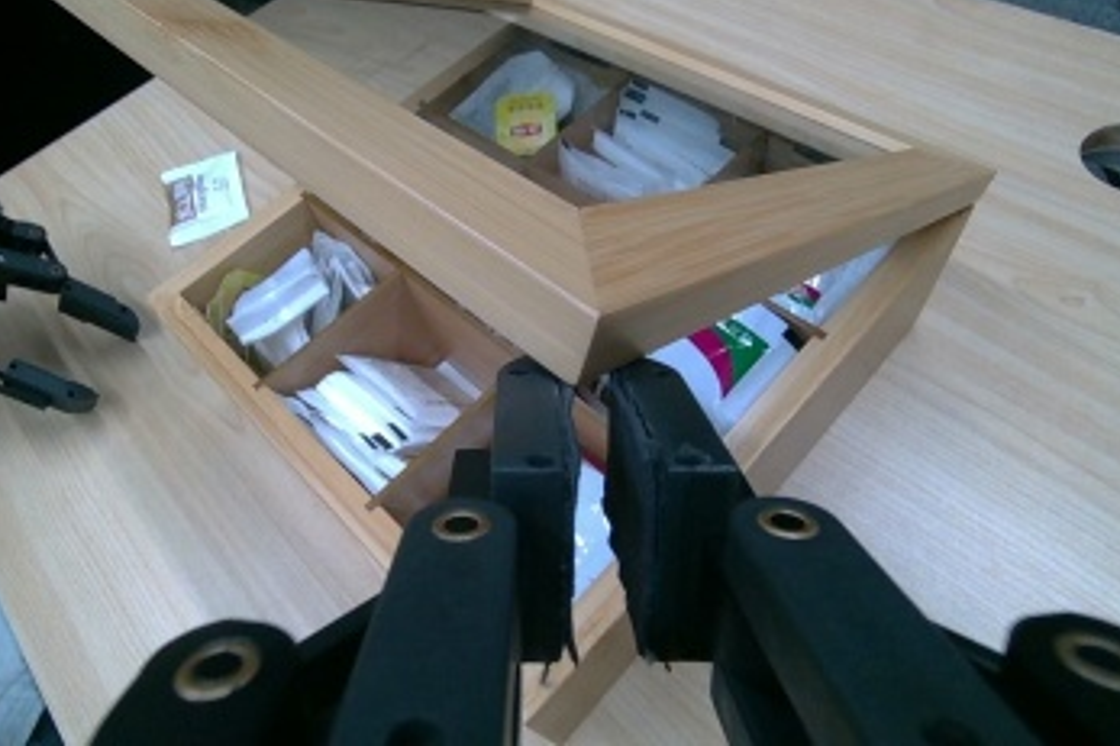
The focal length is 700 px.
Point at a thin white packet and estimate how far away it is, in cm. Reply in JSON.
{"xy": [204, 188], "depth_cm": 43.9}
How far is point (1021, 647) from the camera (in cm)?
5.4
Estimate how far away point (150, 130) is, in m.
0.486
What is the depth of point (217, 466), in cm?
32.7
